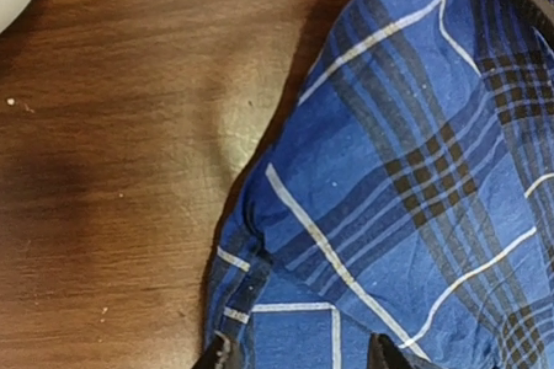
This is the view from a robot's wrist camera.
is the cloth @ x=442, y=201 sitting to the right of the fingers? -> yes
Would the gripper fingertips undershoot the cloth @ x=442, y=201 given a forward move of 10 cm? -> no
